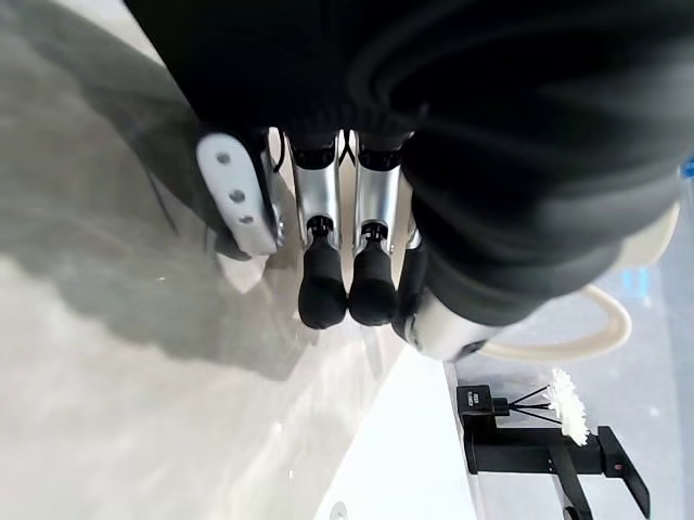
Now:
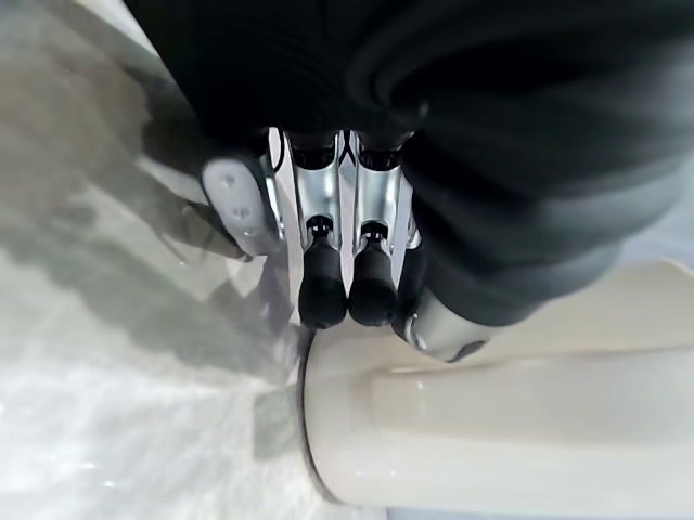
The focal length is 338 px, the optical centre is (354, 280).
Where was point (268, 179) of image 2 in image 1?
on the gripper
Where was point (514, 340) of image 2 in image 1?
hidden
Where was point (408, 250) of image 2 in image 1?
on the gripper
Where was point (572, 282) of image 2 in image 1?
on the gripper
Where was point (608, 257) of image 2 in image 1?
on the gripper
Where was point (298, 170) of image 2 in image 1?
on the gripper
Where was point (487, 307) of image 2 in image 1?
on the gripper
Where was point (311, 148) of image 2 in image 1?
on the gripper
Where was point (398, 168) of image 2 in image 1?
on the gripper
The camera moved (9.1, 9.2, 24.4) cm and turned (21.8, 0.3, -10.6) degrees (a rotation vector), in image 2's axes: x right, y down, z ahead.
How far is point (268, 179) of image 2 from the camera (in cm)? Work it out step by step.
In image 1: it moves with the camera, so can't triangulate
Depth by eye ≈ 9.8 cm
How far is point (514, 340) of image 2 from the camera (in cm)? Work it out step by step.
In image 1: hidden, so can't triangulate
Depth by eye ≈ 12.1 cm
